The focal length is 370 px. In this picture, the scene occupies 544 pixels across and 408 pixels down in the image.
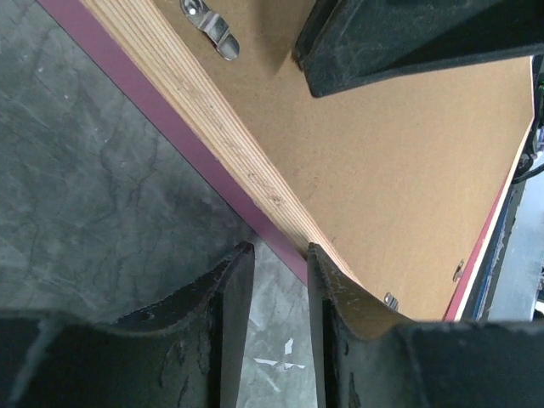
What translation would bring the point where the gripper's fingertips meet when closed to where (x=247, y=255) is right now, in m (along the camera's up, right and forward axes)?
(0.000, -0.011, -0.014)

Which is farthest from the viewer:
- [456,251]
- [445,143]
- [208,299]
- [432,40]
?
[456,251]

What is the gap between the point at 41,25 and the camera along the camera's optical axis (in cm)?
9.5

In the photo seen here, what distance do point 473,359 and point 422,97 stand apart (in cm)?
21.6

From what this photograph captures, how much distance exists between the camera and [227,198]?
5.51 inches

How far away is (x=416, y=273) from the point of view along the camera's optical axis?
0.252m

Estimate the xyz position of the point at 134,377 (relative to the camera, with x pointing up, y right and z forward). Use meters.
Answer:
(-0.023, -0.018, 0.049)

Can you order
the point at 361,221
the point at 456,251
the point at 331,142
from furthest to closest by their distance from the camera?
1. the point at 456,251
2. the point at 361,221
3. the point at 331,142

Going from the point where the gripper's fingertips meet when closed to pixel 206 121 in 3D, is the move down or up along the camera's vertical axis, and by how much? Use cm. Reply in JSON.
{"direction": "up", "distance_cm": 4.3}

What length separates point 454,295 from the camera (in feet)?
1.032

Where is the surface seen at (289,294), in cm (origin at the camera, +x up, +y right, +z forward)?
(-4.4, 0.9, 17.8)

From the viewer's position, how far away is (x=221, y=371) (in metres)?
0.088

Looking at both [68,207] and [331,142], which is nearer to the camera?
[68,207]

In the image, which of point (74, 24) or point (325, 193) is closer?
point (74, 24)

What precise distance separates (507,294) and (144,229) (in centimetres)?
58.0

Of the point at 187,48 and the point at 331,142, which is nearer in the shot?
the point at 187,48

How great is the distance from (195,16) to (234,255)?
75 millimetres

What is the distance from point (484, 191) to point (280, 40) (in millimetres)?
275

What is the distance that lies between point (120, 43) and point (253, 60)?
0.147 feet

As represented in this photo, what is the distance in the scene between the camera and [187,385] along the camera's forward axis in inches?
2.46

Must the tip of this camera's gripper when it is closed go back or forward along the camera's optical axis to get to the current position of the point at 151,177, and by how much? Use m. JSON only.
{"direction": "back", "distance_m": 0.028}

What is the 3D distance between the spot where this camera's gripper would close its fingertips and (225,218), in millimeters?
25

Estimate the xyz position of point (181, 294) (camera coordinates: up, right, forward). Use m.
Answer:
(-0.023, -0.022, 0.093)

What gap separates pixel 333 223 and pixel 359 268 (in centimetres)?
4.0

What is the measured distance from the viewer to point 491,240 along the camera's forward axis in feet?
1.379

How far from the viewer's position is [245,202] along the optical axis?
140mm

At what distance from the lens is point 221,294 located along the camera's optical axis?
9.1 cm
